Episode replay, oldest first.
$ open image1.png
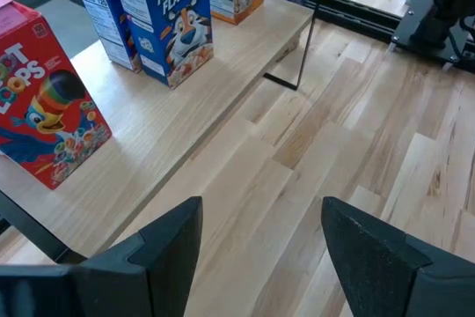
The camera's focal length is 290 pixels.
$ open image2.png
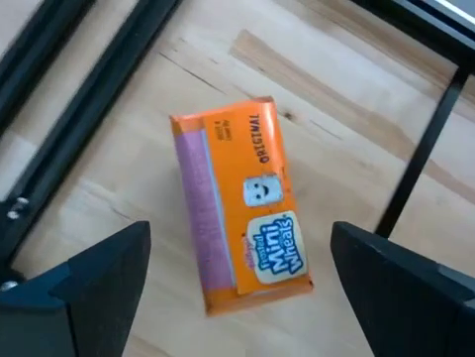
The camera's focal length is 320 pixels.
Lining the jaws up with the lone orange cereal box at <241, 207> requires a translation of 0.1 centimetres left and 0.9 centimetres up.
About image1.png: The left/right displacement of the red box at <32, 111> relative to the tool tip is 15.4 centimetres left.
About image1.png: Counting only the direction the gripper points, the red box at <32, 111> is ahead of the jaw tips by 9.8 centimetres.
